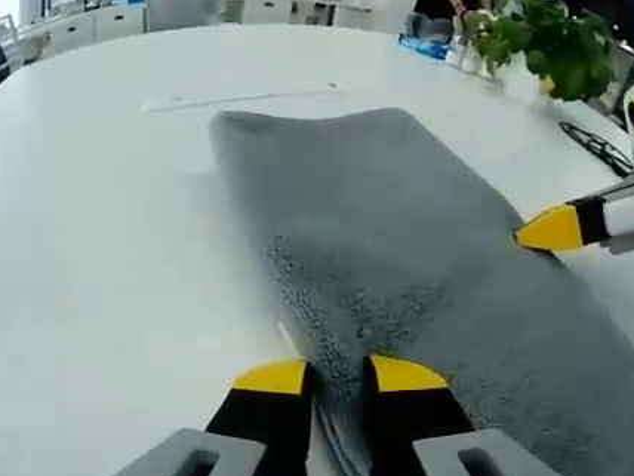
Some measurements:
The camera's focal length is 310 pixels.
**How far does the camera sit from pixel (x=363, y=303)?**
Roughly 13.7 cm.

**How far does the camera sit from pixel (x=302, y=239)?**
Roughly 16.1 cm.

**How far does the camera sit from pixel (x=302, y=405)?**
Roughly 8.1 cm.

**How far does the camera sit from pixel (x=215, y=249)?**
Roughly 16.7 cm.

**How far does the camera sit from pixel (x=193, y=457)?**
Roughly 5.3 cm.

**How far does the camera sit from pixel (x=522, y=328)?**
Roughly 12.9 cm.

